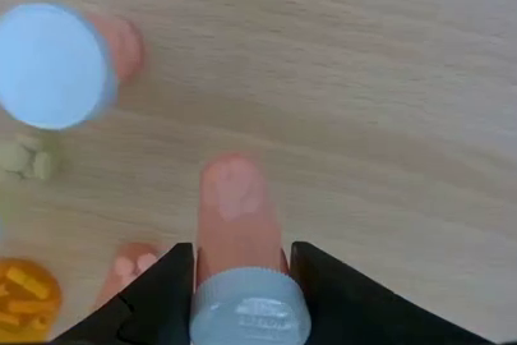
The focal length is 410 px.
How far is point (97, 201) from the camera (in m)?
0.169
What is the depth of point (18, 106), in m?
0.089
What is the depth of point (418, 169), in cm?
16.3
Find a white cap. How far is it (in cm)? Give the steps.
Location: (50, 78)
Opposite edges: (5, 109), (90, 24)
Size in pixels = sqrt((90 - 5)**2 + (109 - 24)**2) = 120 px
Real size ~ 2.6 cm
Distance = focal length * real size / size in pixels = 410 * 2.6 / 120 = 8.9 cm
